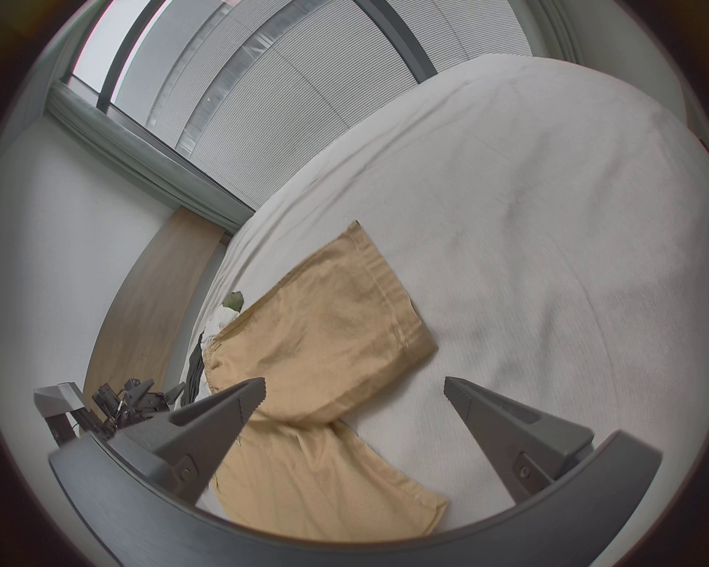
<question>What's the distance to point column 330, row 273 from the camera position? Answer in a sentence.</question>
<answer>That's 287 millimeters.</answer>
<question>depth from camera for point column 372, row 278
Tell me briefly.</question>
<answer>Around 227 millimeters.</answer>
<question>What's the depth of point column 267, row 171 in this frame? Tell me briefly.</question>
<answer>Estimated at 1049 millimeters.</answer>
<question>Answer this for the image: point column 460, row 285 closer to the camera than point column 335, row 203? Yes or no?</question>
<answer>Yes</answer>
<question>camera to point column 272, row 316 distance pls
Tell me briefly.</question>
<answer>339 millimeters.</answer>
